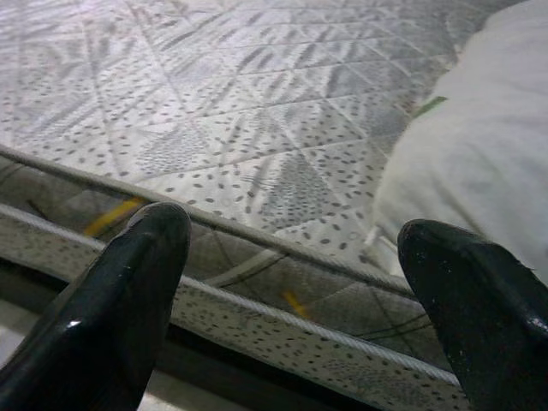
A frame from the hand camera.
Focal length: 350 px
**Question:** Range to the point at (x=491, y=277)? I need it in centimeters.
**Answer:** 6.5 cm from the camera.

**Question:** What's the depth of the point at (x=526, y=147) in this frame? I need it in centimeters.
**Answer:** 24.4 cm.

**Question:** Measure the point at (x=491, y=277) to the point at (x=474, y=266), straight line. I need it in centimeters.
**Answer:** Looks like 0.4 cm.

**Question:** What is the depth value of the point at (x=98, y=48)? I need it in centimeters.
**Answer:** 57.3 cm or so.

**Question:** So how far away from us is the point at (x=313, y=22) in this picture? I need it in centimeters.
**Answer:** Close to 73.4 cm.

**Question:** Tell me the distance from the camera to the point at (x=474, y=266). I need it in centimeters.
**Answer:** It's 6.9 cm away.

